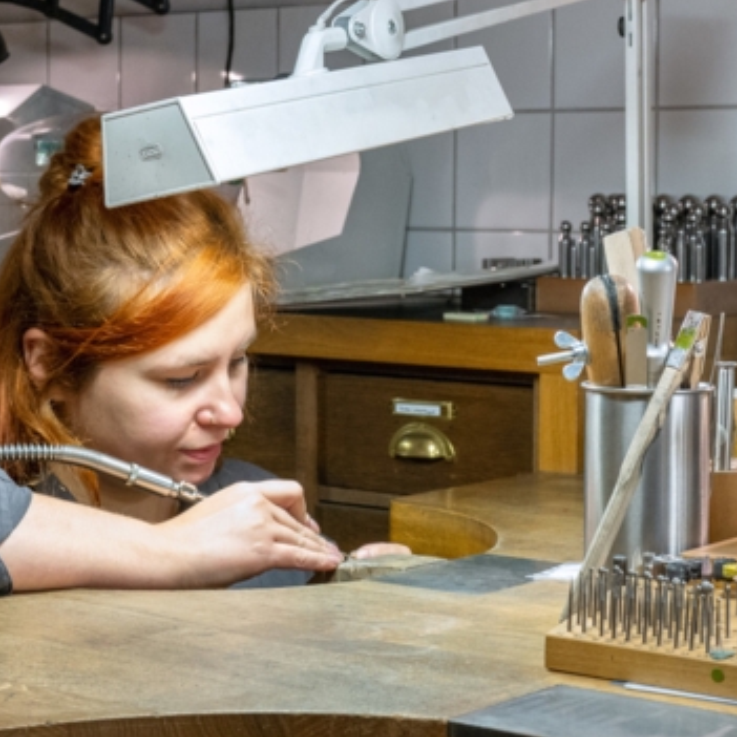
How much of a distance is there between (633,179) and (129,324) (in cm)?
63

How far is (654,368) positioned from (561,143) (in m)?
1.74

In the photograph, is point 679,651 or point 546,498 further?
point 546,498

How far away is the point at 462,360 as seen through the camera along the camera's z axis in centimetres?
250

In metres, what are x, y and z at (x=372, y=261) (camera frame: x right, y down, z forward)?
(0.01, -0.18, 3.05)

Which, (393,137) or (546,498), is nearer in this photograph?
(393,137)

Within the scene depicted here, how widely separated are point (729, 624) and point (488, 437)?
4.55ft

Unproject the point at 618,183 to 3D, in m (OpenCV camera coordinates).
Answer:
(0.42, -0.31, 2.95)

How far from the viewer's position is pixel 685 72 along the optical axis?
2.88m

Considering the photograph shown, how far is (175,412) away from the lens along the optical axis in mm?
1601

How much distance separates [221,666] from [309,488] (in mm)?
1524

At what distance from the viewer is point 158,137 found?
3.76 feet

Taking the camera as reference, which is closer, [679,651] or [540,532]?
[679,651]

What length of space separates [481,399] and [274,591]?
1176 millimetres

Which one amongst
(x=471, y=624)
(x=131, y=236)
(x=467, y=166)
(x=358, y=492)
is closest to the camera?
(x=471, y=624)

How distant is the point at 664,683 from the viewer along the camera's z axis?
1092 millimetres

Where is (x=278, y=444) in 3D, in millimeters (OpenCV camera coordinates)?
(-138, 115, 2724)

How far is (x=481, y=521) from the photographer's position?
1.66 meters

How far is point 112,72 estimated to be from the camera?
355 centimetres

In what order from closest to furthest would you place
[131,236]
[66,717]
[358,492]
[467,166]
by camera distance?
[66,717] → [131,236] → [358,492] → [467,166]

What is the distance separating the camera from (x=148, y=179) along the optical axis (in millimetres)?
1153

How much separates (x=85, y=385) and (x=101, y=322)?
73 mm

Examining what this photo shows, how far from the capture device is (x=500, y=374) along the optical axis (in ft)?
8.18
